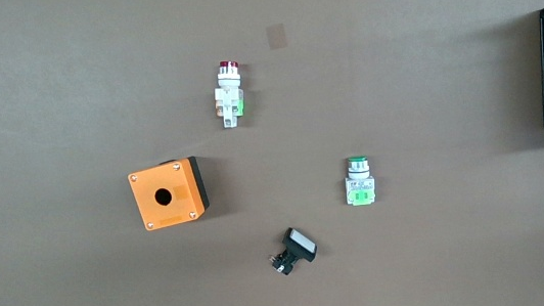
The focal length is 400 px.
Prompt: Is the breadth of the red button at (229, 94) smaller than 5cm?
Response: yep

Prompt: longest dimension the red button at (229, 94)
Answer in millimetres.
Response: approx. 83mm

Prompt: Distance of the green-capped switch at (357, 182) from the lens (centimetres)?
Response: approx. 53.4cm

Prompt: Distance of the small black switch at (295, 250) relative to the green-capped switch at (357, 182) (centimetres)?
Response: approx. 12.6cm

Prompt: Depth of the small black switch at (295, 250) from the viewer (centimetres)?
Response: approx. 54.9cm

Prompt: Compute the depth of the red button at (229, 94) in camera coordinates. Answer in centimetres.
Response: approx. 50.3cm

